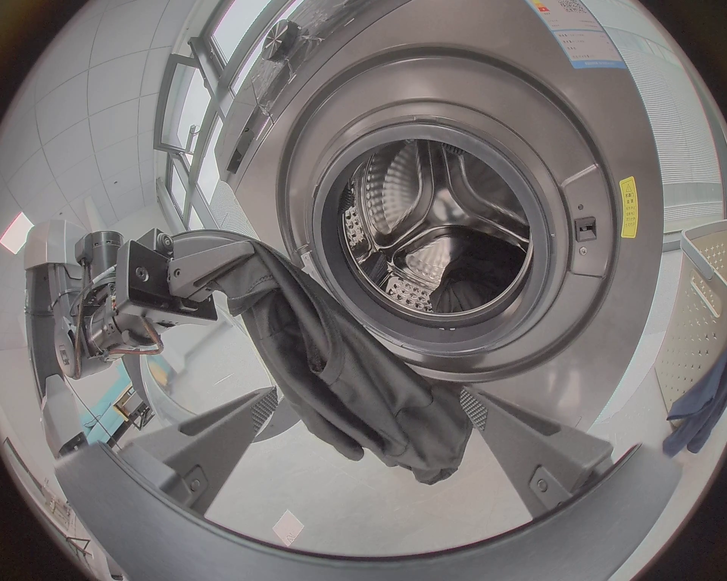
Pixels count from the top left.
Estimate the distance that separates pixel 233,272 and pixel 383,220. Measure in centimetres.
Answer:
Around 49.4 centimetres
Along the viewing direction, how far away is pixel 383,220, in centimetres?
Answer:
Around 56.3 centimetres
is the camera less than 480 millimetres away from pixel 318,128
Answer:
Yes
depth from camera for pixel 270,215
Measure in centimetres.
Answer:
Around 32.4 centimetres
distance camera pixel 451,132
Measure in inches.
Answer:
Around 5.3 inches
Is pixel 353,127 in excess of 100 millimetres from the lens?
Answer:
Yes
